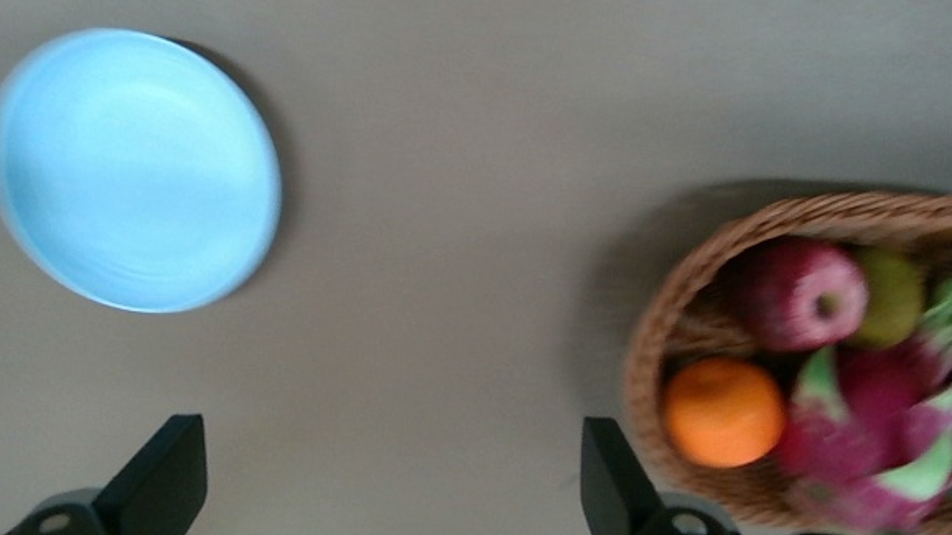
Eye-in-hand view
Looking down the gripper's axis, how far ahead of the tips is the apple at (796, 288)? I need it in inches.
8.3 inches
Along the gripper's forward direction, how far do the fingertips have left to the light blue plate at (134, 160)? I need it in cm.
29.5 centimetres
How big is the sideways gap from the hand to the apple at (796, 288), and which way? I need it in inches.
8.8 inches right
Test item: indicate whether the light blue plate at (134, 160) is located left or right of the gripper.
Left
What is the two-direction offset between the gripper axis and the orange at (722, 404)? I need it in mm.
198 millimetres right; 84 millimetres down
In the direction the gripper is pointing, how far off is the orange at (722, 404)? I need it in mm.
243 millimetres
